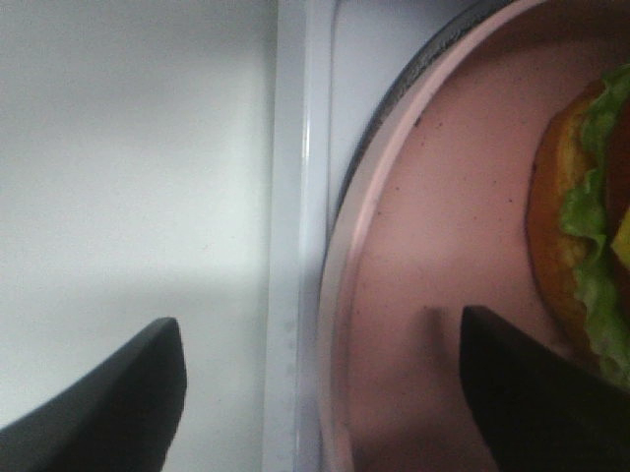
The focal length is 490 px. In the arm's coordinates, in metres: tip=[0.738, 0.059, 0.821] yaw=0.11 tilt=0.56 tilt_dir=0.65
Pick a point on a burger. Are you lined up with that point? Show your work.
Burger: pixel (581, 225)
Going straight down, the gripper lands at: (315, 346)
Offset right in the picture ≈ 0.063 m
Offset up in the picture ≈ 0.029 m
Picture right, in the arm's axes = (cos(yaw), sin(yaw)) = (cos(0.11), sin(0.11)) = (0.994, 0.110)
Picture up, in the arm's axes = (-sin(yaw), cos(yaw)) = (-0.110, 0.994)
Move = offset right × picture right + offset up × picture up = 0.063 × (0.994, 0.110) + 0.029 × (-0.110, 0.994) = (0.059, 0.036) m
New position = tip + move = (0.738, 0.059) + (0.059, 0.036) = (0.797, 0.095) m
Distance to move = √(0.059² + 0.036²) = 0.069 m
Lined up (within 0.02 m)? 0.069 ≥ 0.02, so no
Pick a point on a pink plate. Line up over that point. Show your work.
Pink plate: pixel (443, 246)
Going straight down, the gripper lands at: (315, 346)
Offset right in the picture ≈ 0.047 m
Offset up in the picture ≈ 0.021 m
Picture right, in the arm's axes = (cos(yaw), sin(yaw)) = (cos(0.11), sin(0.11)) = (0.994, 0.110)
Picture up, in the arm's axes = (-sin(yaw), cos(yaw)) = (-0.110, 0.994)
Move = offset right × picture right + offset up × picture up = 0.047 × (0.994, 0.110) + 0.021 × (-0.110, 0.994) = (0.044, 0.026) m
New position = tip + move = (0.738, 0.059) + (0.044, 0.026) = (0.782, 0.085) m
Distance to move = √(0.044² + 0.026²) = 0.051 m
Lined up already (within 0.02 m)? 0.051 ≥ 0.02, so no
